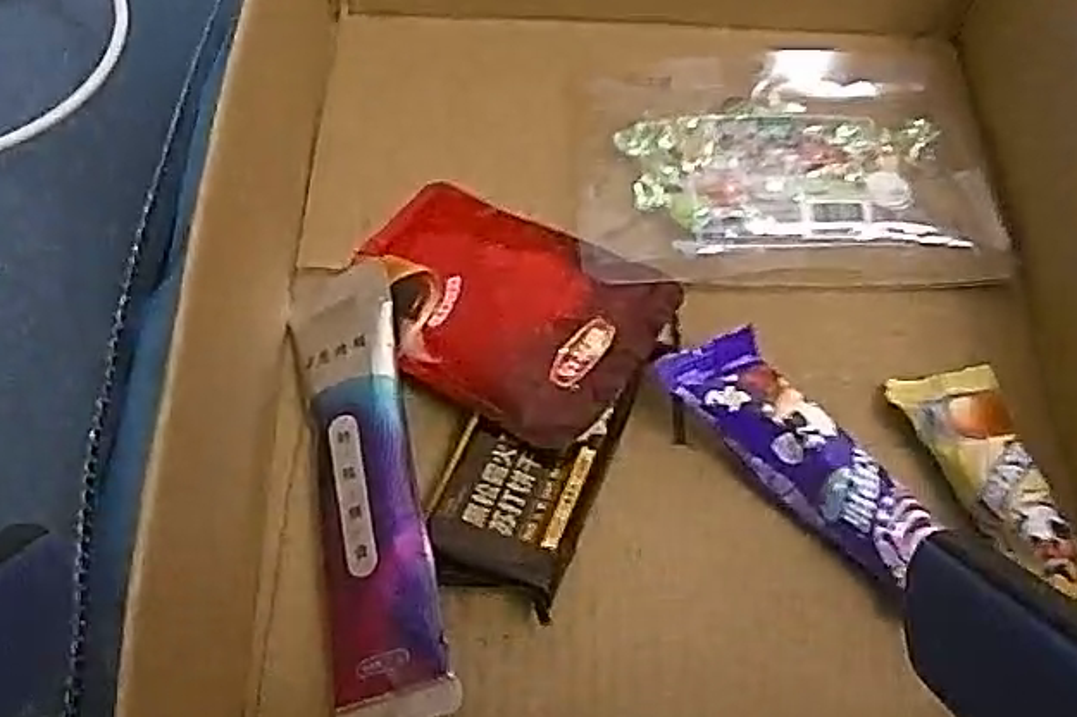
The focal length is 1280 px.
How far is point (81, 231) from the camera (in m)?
0.38
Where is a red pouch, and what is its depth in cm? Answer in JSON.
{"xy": [516, 311], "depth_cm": 42.2}
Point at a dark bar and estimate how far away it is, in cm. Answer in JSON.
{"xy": [533, 500], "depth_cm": 38.0}
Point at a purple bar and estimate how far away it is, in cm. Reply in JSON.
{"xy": [800, 457], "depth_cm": 37.9}
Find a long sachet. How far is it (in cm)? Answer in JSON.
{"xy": [369, 509], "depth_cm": 37.5}
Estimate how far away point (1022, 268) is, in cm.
44.5
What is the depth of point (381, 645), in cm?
35.1
